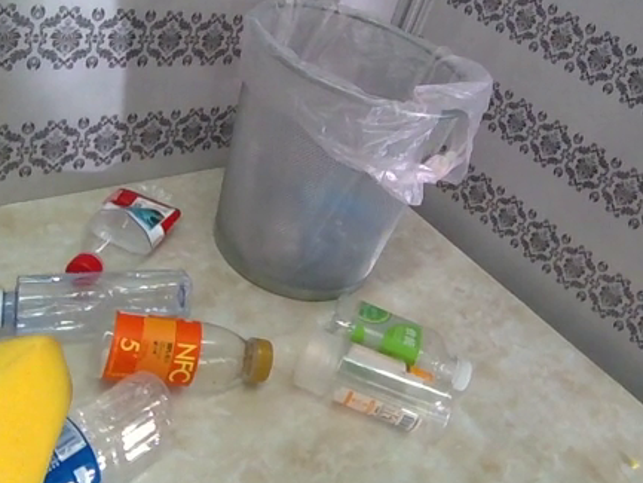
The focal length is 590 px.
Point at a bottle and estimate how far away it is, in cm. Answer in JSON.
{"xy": [366, 323], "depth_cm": 61.1}
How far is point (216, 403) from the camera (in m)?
0.54
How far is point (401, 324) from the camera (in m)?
0.62
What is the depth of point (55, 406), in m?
0.09
